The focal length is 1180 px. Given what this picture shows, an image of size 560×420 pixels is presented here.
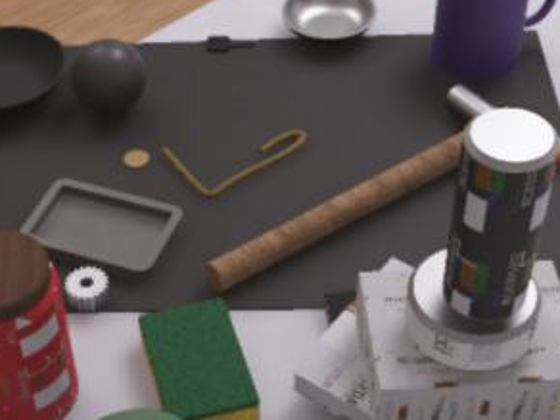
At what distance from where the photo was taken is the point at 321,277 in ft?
3.125

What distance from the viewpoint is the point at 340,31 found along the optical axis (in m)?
1.184

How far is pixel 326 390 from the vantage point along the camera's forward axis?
0.830 m

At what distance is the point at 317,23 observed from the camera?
1.194 meters

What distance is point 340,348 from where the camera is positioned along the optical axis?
857mm

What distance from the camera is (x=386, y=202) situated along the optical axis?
0.999 meters

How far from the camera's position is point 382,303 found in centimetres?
81.6

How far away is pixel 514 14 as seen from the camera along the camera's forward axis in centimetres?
109.0

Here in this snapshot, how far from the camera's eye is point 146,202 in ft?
3.269
